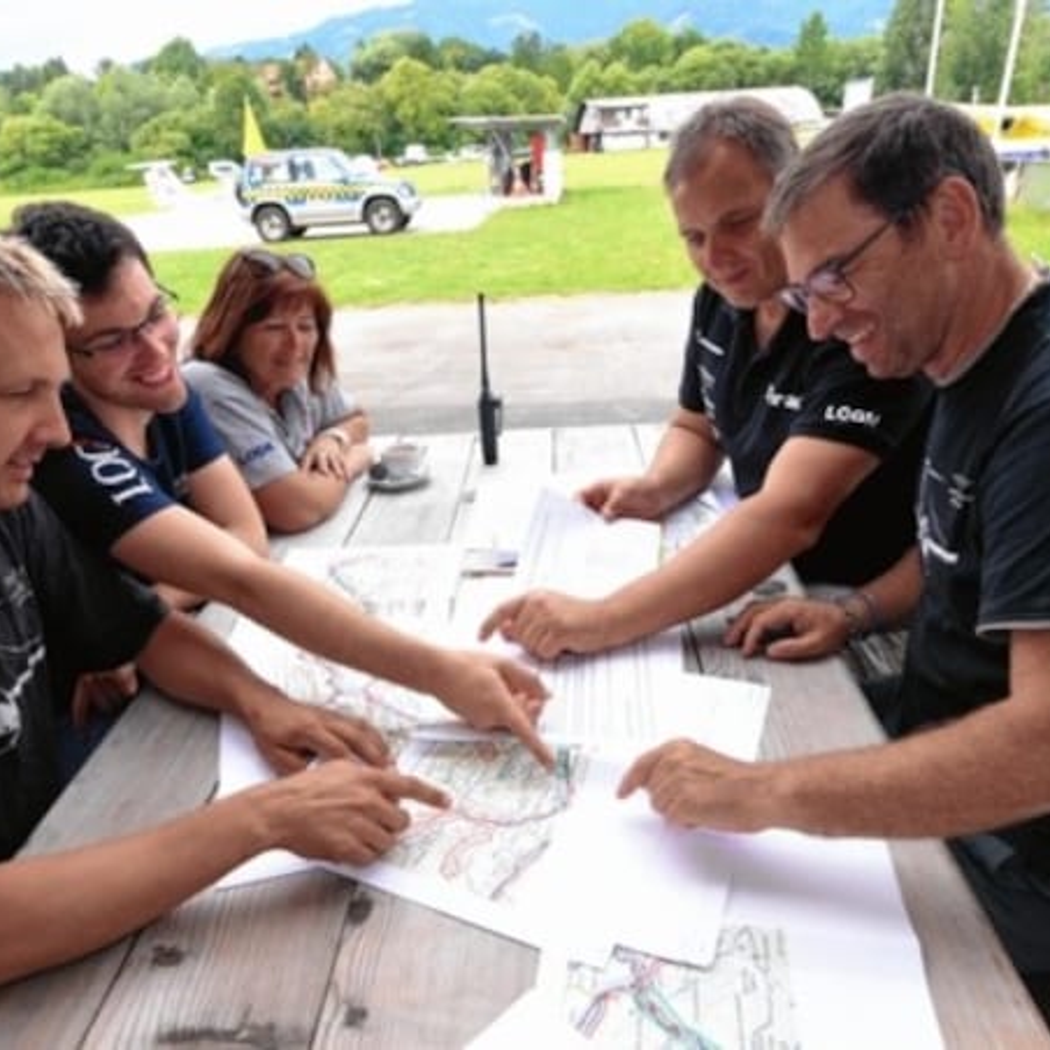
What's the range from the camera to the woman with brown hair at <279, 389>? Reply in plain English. Its depth is about 7.5ft.
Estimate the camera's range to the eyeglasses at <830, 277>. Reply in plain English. About 3.9ft.
